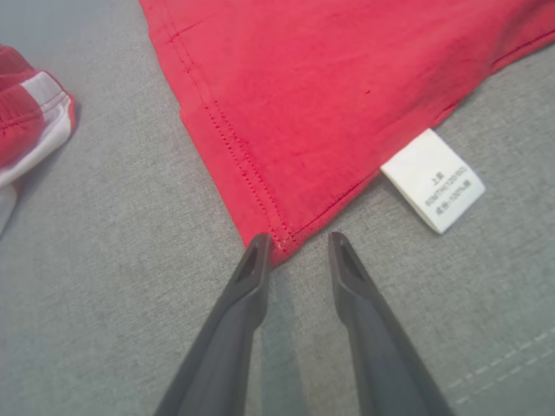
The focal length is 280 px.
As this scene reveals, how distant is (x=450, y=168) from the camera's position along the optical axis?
0.09 m

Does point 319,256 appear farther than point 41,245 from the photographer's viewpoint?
No

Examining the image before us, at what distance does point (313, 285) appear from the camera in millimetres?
103

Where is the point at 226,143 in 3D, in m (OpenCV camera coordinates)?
(-0.021, -0.028, 0.125)

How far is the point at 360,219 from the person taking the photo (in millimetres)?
104

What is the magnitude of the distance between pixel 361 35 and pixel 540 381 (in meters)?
0.15

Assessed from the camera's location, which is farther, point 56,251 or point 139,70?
point 139,70

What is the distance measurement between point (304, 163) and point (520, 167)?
0.08 meters

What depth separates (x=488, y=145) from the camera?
10.0 cm

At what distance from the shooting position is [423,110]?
0.10m

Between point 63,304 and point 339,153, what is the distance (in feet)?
0.44

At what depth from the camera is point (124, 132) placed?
6.35 inches

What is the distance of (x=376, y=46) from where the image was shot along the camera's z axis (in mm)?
120

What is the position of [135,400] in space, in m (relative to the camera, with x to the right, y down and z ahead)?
(-0.051, 0.070, 0.108)

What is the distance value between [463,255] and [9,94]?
226 mm

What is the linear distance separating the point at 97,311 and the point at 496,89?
18.6 cm

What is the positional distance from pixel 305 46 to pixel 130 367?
0.503ft

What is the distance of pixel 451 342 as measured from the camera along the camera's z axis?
9.0cm

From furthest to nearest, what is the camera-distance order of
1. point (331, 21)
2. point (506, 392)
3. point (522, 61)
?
1. point (331, 21)
2. point (522, 61)
3. point (506, 392)

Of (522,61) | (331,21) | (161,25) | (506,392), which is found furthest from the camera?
(161,25)

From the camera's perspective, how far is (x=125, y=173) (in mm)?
147

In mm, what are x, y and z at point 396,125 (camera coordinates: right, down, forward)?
(44, -31, 103)

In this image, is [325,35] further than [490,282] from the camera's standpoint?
Yes
